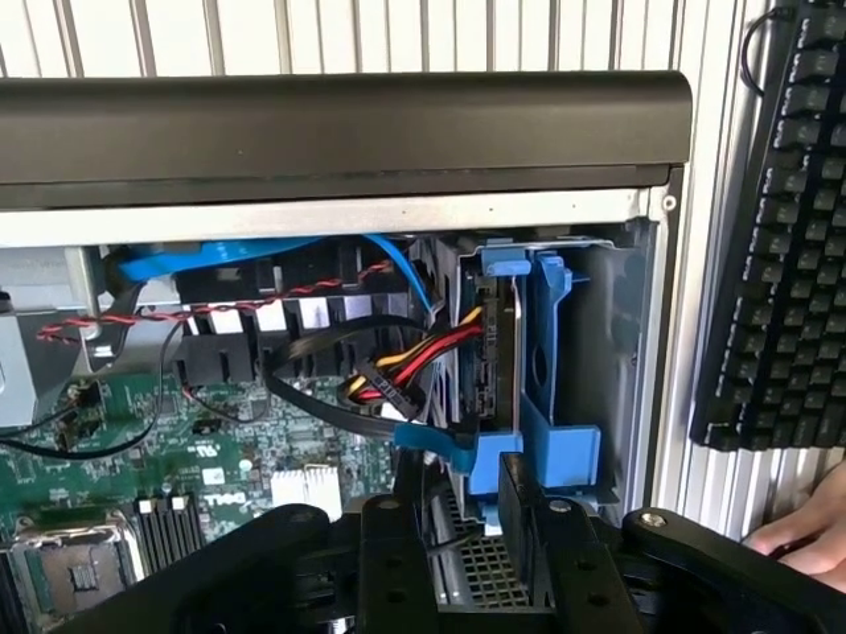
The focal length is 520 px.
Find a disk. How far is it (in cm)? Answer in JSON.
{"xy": [500, 357], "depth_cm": 20.3}
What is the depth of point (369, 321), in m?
0.224
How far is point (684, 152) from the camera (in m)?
0.170
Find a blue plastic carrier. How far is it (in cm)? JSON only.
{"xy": [566, 455], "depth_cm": 21.4}
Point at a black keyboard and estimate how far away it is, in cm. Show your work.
Location: (780, 238)
Endpoints: (767, 68), (767, 449)
Span in pixels = 449 - 68 = 381 px
Actual span ≈ 26.4 cm
Distance = focal length * actual span / span in pixels = 520 * 26.4 / 381 = 36.0 cm
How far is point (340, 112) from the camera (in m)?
0.157
